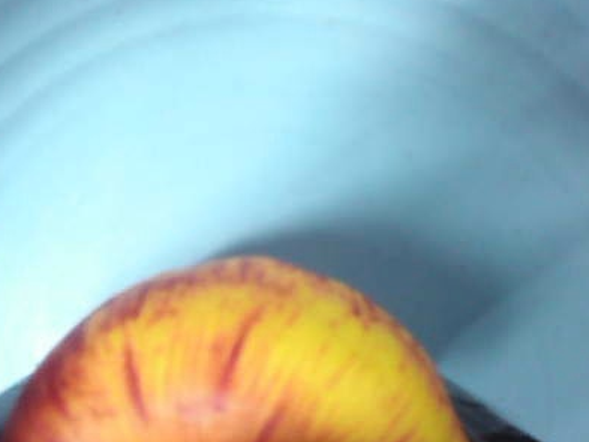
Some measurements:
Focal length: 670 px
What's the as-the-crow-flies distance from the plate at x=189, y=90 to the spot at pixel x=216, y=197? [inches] 0.9 inches
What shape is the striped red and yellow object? Rounded, like a ball
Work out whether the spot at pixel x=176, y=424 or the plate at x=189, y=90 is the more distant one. the plate at x=189, y=90
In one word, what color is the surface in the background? Blue
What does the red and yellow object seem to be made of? It looks like fruit, or a realistic plastic imitation of it.
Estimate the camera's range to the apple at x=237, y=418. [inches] 3.0 inches
